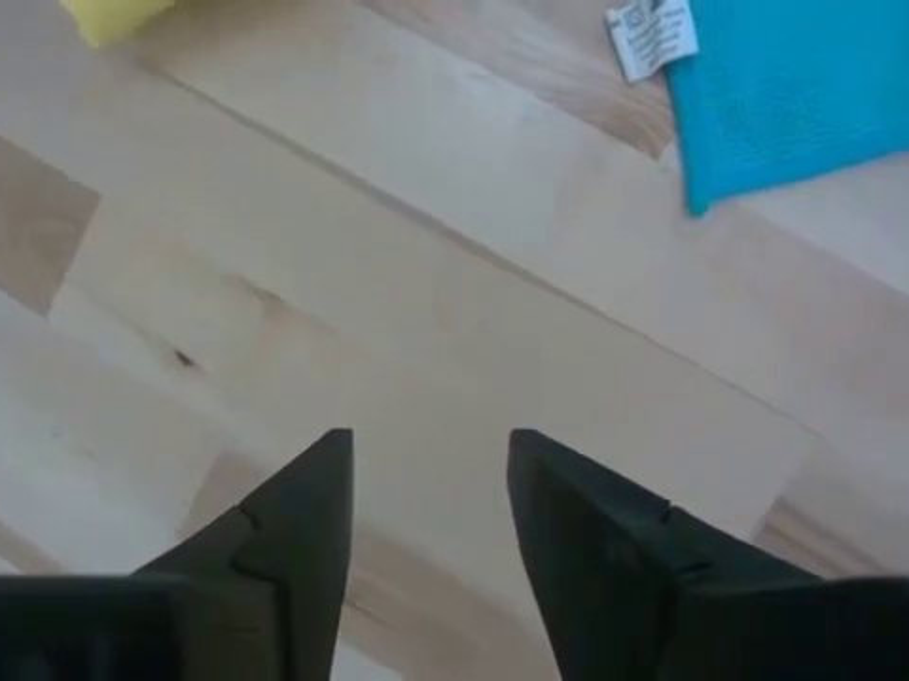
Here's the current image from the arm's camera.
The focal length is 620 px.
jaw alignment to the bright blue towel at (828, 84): 10.8 cm to the right; 6.3 cm up.
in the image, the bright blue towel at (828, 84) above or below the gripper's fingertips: Above.
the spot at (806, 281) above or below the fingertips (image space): Above.
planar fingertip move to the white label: 6.6 cm to the right; 7.5 cm up.
